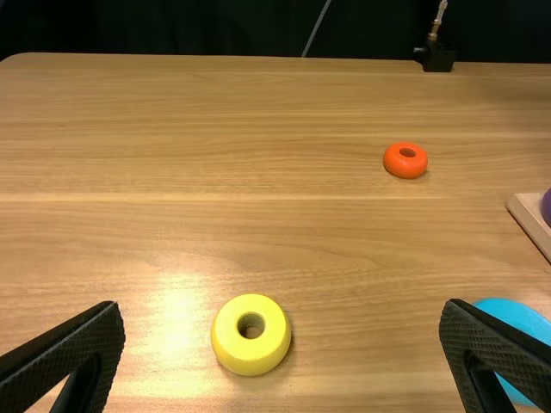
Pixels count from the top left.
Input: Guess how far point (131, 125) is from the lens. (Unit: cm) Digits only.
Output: 39.4
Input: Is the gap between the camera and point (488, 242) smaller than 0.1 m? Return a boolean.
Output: false
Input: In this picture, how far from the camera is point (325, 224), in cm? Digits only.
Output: 28.8
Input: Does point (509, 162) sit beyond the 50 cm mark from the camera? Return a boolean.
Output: false
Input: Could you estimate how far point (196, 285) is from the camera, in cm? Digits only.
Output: 24.0
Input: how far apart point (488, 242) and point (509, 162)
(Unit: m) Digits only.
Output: 0.139
